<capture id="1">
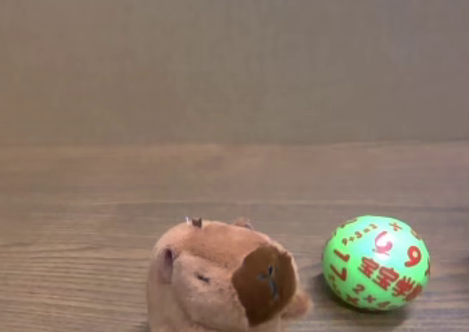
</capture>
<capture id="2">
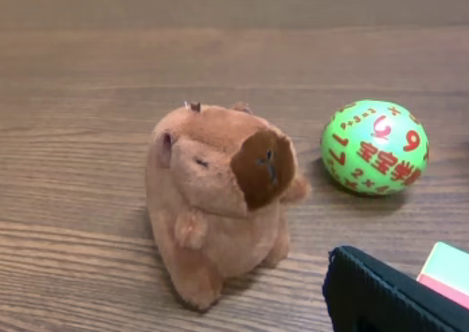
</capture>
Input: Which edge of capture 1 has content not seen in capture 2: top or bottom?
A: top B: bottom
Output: A
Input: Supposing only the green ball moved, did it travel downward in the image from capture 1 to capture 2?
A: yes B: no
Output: B
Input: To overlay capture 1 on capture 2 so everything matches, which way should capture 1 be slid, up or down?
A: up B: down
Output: A
